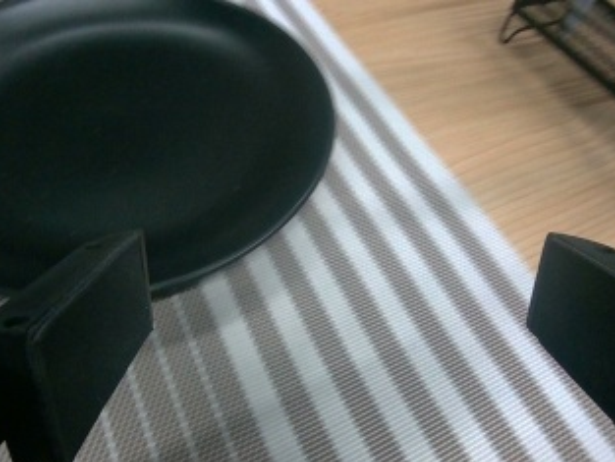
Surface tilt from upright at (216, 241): 58 deg
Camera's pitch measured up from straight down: 34 deg
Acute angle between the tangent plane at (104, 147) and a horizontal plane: 1 deg
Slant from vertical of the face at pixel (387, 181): 90 deg
